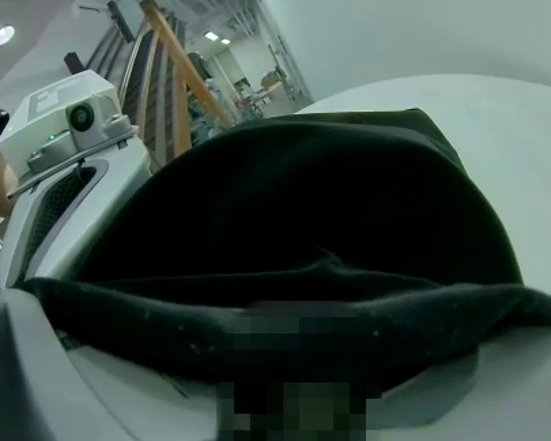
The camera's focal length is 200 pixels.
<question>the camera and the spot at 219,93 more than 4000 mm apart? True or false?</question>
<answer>false</answer>
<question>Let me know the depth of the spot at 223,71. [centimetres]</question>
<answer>The depth is 322.4 cm.</answer>
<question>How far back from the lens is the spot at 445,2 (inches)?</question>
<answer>Its depth is about 6.4 in.</answer>
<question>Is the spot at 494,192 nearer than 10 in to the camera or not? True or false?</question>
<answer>true</answer>
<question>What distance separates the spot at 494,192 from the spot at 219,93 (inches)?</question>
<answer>Approximately 132.5 in.</answer>
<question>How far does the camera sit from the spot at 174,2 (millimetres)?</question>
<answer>Maybe 1932 mm.</answer>
